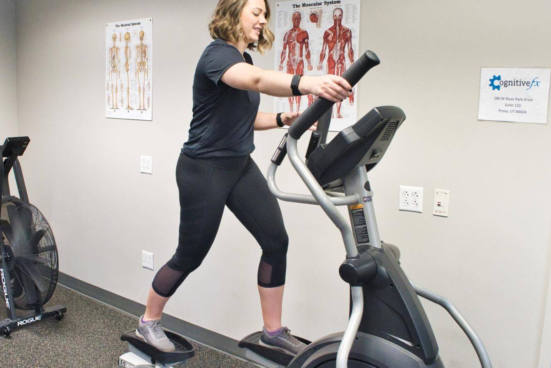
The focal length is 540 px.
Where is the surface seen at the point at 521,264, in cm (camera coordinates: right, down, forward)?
(92, 30, 211)

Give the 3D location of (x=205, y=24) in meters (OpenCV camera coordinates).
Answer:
(-0.38, -0.86, 2.93)

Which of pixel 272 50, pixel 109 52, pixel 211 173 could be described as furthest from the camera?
pixel 109 52

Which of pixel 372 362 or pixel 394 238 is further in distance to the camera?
pixel 394 238

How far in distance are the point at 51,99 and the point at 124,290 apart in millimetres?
1517

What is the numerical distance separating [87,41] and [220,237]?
1.68 meters

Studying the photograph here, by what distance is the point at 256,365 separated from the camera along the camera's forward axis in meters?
2.81

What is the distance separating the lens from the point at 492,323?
7.17 ft

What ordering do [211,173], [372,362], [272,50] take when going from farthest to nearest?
[272,50] → [211,173] → [372,362]

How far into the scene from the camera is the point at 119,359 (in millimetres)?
2628

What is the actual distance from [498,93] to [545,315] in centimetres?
84

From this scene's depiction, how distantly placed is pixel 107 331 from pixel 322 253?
147 cm

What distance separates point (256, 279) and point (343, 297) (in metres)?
0.54

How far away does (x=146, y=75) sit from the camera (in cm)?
323

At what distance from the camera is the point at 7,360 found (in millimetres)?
2785

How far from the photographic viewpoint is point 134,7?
10.7ft

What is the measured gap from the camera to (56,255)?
303 cm

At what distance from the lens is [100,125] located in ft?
11.7

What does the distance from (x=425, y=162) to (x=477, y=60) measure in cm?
44

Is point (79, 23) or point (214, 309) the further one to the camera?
point (79, 23)

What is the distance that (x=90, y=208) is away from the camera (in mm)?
3714

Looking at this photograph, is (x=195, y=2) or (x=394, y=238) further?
(x=195, y=2)

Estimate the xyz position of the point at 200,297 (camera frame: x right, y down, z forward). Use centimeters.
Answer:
(-44, 66, 312)
